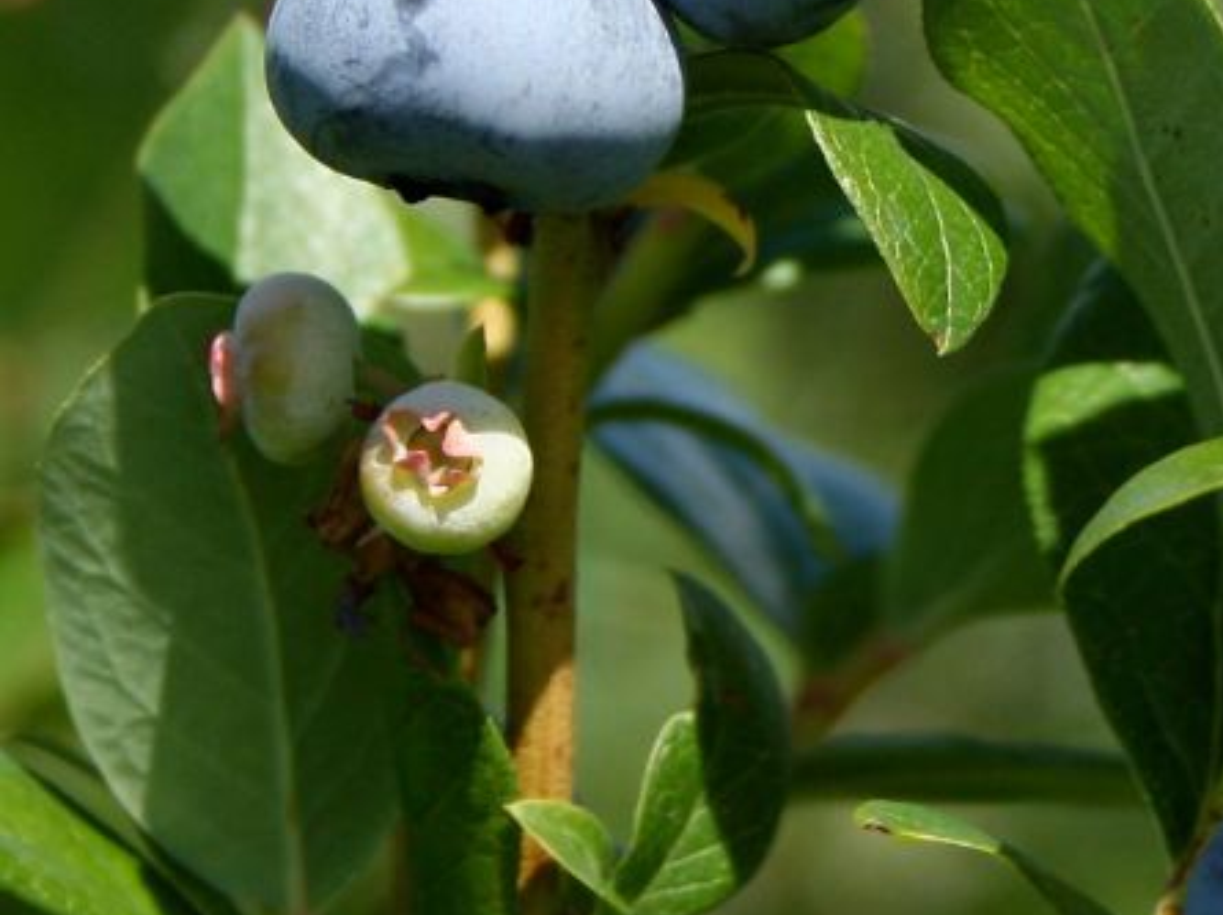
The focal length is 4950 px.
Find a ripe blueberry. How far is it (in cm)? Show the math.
Pixel: (476, 67)
Opposite edges: (267, 28), (680, 100)
Size in pixels = √((680 - 267)² + (100 - 28)²) = 419 px
Actual size ≈ 1.9 cm
Distance = focal length × actual size / size in pixels = 4950 × 1.9 / 419 = 22.4 cm
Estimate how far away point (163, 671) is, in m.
0.263
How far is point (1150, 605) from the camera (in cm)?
26.0
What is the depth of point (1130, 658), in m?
0.257
